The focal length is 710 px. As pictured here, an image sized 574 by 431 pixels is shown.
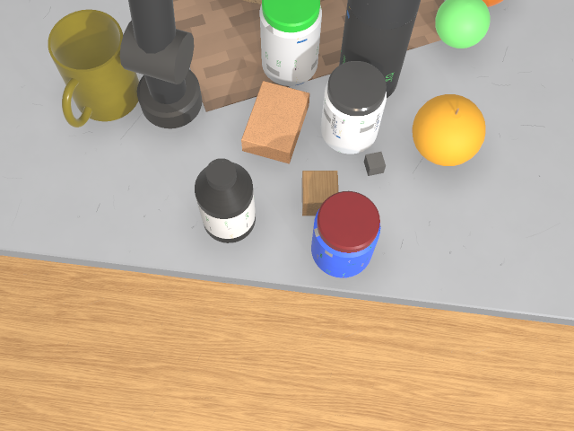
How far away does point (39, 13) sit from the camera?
3.069 ft

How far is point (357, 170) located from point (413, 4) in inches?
8.27

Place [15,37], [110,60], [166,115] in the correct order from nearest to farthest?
[110,60] < [166,115] < [15,37]

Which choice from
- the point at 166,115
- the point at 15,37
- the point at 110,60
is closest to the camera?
the point at 110,60

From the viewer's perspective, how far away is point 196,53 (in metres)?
0.912

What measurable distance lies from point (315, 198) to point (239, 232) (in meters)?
0.093

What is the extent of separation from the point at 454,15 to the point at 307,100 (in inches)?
8.14

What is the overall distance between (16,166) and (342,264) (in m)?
0.409

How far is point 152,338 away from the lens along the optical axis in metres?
1.584

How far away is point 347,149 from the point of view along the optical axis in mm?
846

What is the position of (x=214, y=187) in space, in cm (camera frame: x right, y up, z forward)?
(-7.2, 2.8, 71.5)

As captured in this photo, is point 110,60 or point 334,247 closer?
point 334,247

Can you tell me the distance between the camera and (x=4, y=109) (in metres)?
0.882

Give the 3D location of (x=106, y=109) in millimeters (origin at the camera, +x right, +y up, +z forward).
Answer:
(-216, 126, 852)

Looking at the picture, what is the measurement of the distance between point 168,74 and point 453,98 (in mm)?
320

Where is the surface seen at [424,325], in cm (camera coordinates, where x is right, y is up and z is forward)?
(30.8, -24.6, 160.0)

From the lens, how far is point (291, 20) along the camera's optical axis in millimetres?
782

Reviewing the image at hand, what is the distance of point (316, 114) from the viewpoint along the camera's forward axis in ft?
2.896

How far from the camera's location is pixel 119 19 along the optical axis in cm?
93.3

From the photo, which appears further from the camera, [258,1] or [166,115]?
[258,1]

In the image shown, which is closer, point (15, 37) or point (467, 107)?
point (467, 107)

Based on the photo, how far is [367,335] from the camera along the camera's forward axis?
1.590m

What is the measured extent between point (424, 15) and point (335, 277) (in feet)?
1.244
